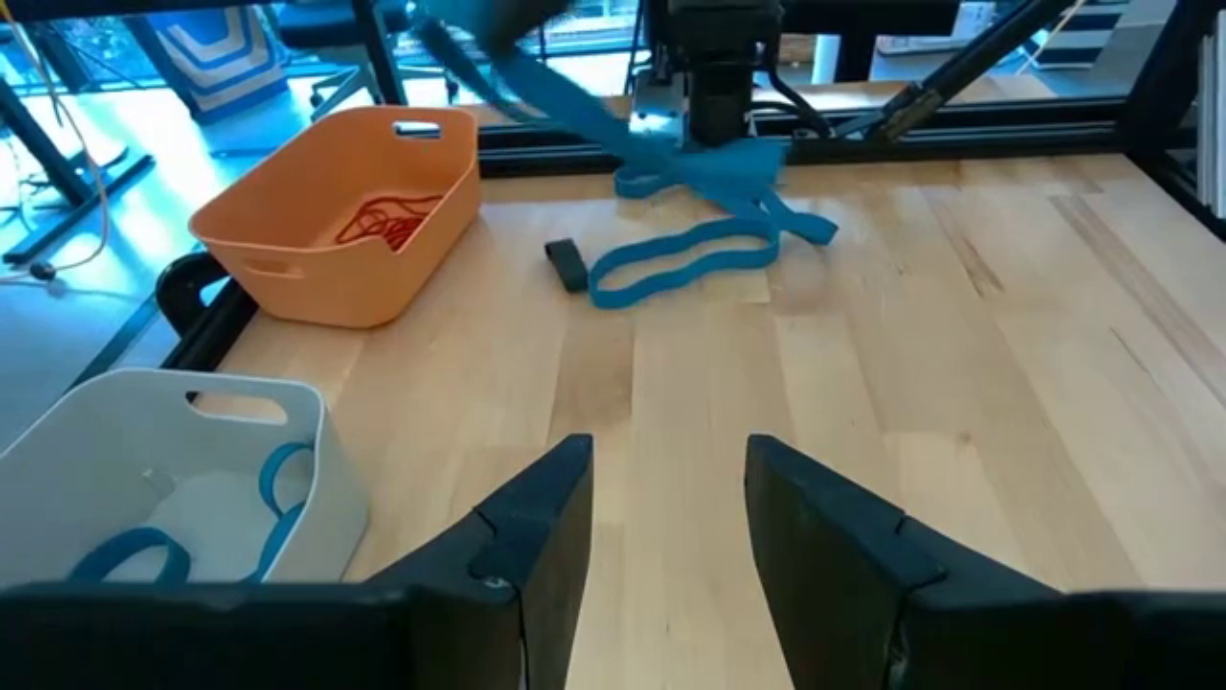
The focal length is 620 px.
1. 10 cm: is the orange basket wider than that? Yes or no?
yes
